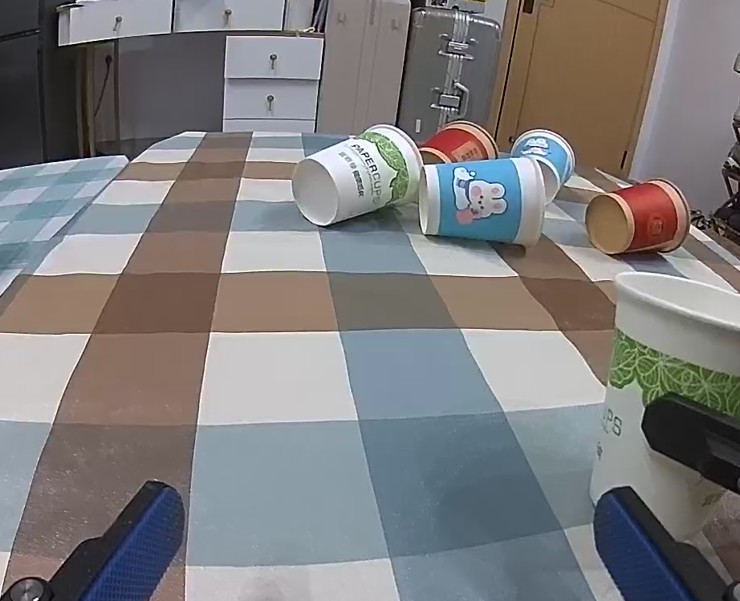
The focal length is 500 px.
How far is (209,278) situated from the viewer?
28.8 centimetres

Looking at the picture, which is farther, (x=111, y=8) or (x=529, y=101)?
(x=529, y=101)

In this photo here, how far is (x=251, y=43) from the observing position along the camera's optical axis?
156.1 cm

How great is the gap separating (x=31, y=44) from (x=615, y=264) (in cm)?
196.6

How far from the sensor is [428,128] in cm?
181.4

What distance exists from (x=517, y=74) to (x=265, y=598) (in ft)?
8.418

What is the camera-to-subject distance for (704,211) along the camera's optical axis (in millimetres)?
2043

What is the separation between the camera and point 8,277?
0.427 m

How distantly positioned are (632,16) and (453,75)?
137.8cm

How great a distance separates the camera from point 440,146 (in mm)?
426

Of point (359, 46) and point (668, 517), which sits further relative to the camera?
point (359, 46)

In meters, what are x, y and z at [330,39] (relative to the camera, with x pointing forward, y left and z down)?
(1.605, 0.149, -0.945)

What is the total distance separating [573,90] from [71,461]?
2729 mm

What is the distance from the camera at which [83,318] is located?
239 millimetres

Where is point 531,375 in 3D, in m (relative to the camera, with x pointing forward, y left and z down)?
(0.238, -0.082, 0.037)

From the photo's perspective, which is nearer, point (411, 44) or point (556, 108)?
point (411, 44)

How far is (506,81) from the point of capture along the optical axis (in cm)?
224.9

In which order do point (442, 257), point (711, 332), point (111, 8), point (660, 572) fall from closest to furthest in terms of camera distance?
point (660, 572), point (711, 332), point (442, 257), point (111, 8)

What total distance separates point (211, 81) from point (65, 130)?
664 millimetres

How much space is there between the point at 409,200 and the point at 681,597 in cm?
36.7

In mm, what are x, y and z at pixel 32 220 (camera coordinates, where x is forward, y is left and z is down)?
(557, 462, -120)

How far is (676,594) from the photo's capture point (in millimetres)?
60

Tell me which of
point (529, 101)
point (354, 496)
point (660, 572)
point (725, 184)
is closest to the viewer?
point (660, 572)
